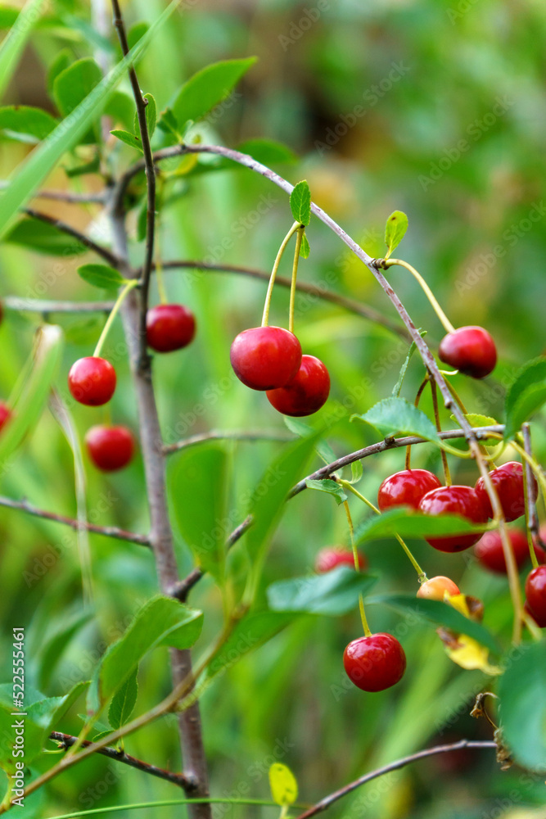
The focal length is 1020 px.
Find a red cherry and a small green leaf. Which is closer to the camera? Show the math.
Red cherry: at (453, 506), depth ≈ 24.7 cm
Small green leaf: at (321, 592), depth ≈ 22.2 cm
Compare the depths: 22.2 < 24.7
Answer: small green leaf
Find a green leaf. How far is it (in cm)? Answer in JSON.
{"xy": [205, 504], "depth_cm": 21.2}
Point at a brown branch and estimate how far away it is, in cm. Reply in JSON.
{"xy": [124, 758], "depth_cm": 25.9}
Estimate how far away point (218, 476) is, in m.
0.21
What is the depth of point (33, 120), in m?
0.33
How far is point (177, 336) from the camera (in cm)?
34.9
